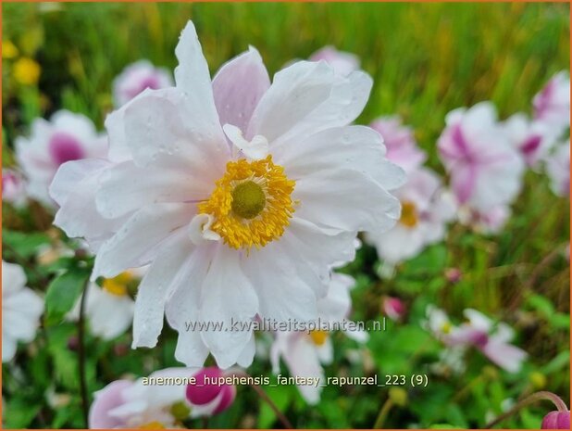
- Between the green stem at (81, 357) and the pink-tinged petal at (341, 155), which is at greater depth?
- The green stem
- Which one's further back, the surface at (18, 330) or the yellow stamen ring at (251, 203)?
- The surface at (18, 330)
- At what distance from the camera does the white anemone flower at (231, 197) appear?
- Approximately 24.7 centimetres
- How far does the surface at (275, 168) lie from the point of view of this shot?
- Approximately 24.7 centimetres
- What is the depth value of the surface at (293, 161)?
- Approximately 25.1 centimetres
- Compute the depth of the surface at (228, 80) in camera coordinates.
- Approximately 25.1 centimetres
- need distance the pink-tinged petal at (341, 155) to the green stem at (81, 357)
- Approximately 10.8 centimetres
